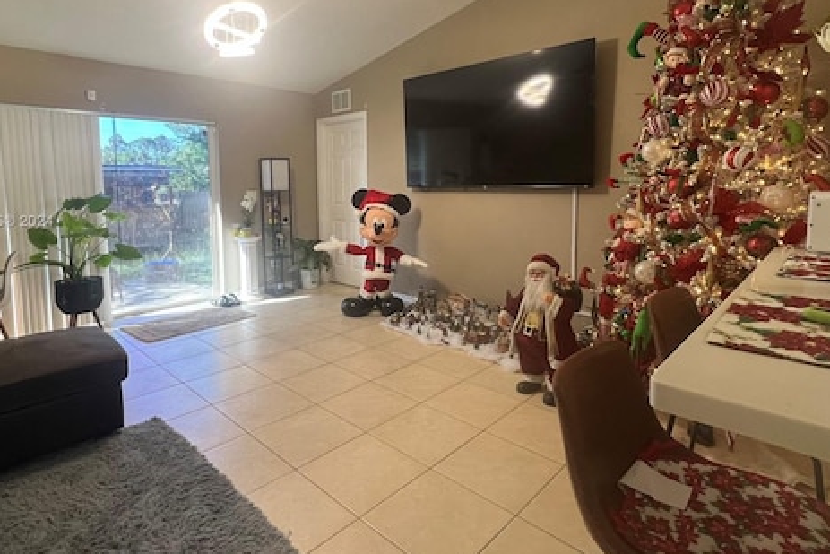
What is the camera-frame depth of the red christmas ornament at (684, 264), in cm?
201.2
